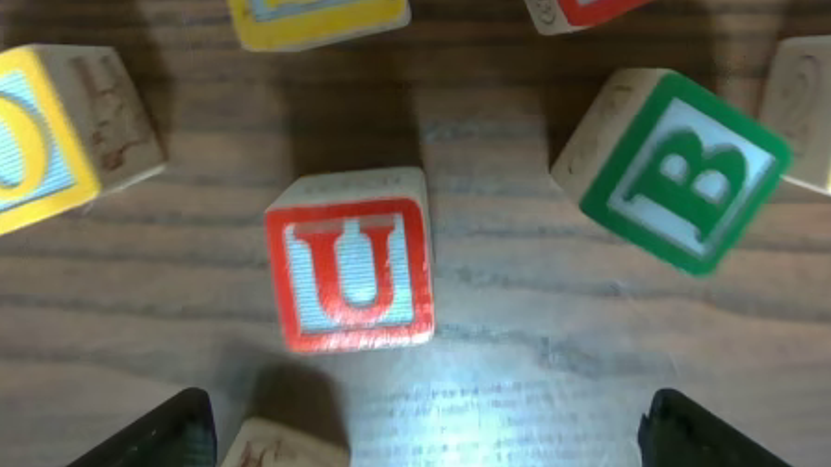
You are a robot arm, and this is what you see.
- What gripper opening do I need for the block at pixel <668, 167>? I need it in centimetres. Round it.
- approx. 4 centimetres
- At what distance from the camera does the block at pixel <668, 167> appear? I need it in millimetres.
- approx. 109 millimetres
